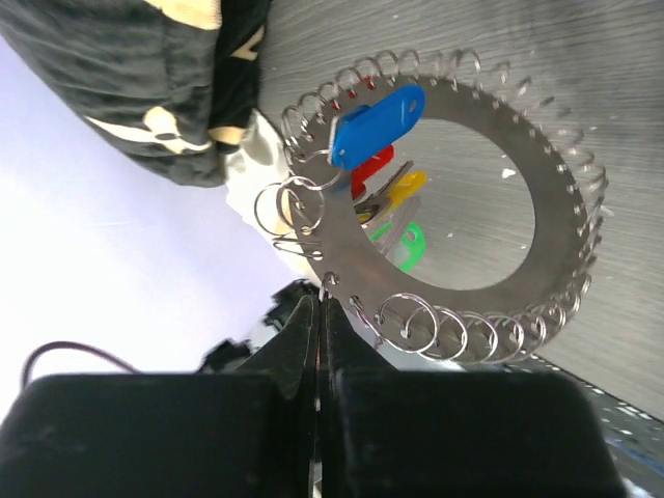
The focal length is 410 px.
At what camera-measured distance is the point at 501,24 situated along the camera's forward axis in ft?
0.724

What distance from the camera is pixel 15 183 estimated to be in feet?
2.101

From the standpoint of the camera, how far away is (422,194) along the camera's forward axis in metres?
0.375

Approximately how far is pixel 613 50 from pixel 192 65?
303 millimetres

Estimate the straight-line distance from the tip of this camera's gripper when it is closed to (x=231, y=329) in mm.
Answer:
830

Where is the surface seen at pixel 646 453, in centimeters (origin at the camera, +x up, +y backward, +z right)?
(-16.3, -32.9, 26.1)

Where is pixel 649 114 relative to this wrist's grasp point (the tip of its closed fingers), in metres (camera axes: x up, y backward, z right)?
(0.083, -0.039, 0.153)

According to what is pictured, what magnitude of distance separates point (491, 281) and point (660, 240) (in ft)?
0.514

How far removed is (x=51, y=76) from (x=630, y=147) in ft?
1.517

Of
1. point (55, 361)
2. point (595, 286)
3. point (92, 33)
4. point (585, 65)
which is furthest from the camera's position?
point (55, 361)

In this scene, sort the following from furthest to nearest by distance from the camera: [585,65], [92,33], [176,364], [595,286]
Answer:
[176,364] > [92,33] > [595,286] > [585,65]

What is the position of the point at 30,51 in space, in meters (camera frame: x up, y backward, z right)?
(0.178, -0.355, -0.260)

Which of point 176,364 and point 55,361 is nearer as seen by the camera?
point 55,361

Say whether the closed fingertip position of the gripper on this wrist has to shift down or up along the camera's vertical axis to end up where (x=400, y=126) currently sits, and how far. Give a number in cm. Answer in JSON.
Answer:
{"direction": "up", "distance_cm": 6.5}

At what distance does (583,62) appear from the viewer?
0.199 metres

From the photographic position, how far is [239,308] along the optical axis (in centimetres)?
93.1

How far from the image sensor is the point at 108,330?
2.573 ft

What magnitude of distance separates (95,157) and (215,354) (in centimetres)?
46.9

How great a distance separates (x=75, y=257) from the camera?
71.7 centimetres

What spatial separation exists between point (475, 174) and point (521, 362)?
0.212m

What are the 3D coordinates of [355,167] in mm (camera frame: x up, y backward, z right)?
(32, -153, 11)

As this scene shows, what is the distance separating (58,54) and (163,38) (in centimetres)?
10.9

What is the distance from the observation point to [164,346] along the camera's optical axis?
85.7cm

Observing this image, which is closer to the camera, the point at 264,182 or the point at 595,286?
the point at 595,286

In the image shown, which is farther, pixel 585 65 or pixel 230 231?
pixel 230 231

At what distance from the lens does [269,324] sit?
638mm

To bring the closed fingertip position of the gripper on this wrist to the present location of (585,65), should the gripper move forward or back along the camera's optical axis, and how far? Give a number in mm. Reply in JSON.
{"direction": "forward", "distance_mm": 49}
